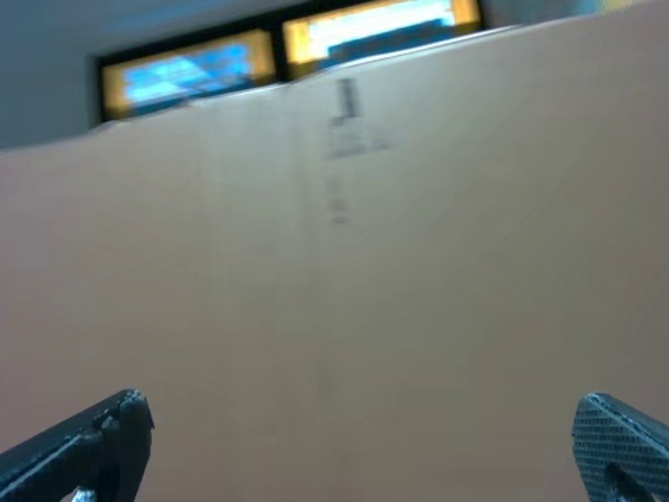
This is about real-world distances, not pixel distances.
| the point at (255,250)–the point at (317,48) distance | 204.9 centimetres |
| far object the point at (255,250) vs the point at (109,48) | the point at (109,48) |
| the point at (71,105) camera distance | 267.1 centimetres |
| the point at (474,262) distance to camera | 63.1 centimetres |
| spatial distance the point at (240,297) to the point at (109,48) | 258.2 centimetres |
| camera-to-point at (570,124) distance | 62.7 centimetres |
